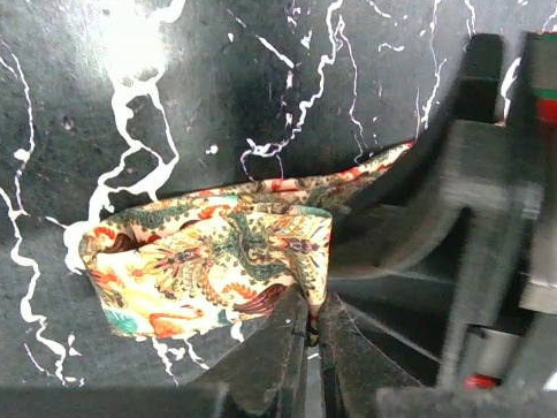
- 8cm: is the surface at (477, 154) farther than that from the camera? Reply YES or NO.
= YES
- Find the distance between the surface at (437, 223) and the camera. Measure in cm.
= 10.2
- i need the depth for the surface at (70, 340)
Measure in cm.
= 19.3
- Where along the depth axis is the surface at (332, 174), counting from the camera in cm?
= 21.4
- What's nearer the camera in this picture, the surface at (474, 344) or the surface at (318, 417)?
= surface at (474, 344)
